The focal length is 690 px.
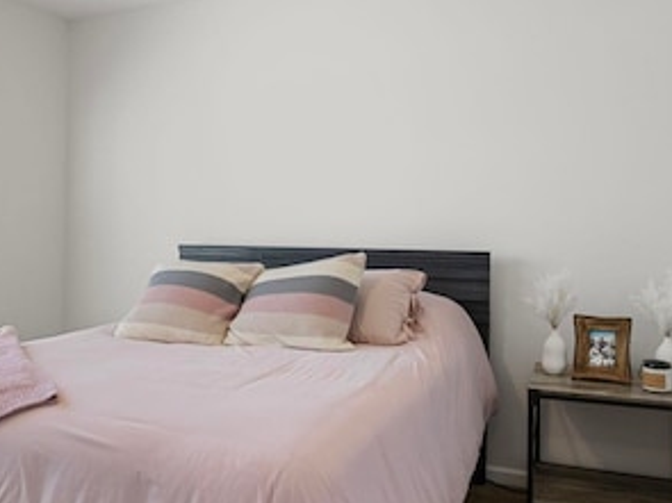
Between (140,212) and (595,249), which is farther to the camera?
(140,212)

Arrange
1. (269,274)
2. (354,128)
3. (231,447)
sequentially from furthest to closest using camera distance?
(354,128) → (269,274) → (231,447)

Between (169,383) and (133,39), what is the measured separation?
2.71 meters

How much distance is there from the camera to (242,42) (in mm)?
3818

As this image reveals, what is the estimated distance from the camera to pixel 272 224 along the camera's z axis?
378cm

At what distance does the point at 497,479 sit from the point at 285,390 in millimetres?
1817

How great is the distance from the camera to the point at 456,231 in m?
3.48

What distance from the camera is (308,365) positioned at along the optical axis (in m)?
2.40

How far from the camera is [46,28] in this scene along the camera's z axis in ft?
13.0

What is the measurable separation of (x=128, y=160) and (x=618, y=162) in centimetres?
261

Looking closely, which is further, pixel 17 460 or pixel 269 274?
pixel 269 274

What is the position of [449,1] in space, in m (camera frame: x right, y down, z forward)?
(0.53, -1.22, 3.47)

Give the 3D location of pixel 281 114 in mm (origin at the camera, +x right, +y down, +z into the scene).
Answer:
(-312, -746, 3754)

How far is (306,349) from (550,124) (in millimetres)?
1598

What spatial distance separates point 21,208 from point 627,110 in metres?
3.17

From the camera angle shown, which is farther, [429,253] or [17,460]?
[429,253]

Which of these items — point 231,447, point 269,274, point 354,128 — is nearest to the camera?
point 231,447

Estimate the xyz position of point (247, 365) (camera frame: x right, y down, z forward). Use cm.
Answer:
(-31, 39, 237)

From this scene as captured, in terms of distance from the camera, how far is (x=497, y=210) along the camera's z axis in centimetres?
344

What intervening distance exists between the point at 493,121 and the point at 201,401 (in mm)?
2183

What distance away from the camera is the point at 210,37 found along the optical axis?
388 centimetres

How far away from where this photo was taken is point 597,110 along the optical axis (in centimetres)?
330

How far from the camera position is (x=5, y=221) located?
12.2 feet
